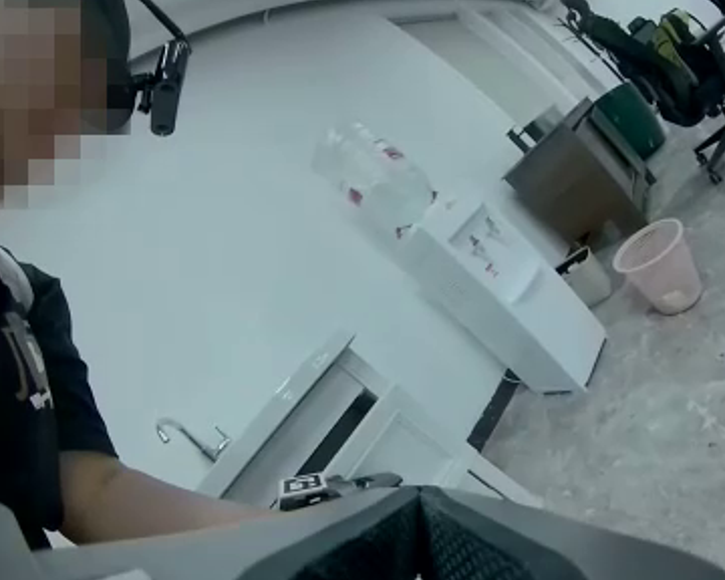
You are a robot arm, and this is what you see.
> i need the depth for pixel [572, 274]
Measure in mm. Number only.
1199
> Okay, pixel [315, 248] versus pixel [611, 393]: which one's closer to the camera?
pixel [611, 393]
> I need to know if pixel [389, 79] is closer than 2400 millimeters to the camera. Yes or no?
yes
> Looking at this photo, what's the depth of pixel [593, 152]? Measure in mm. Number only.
1180
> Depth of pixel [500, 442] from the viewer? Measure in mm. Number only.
1070
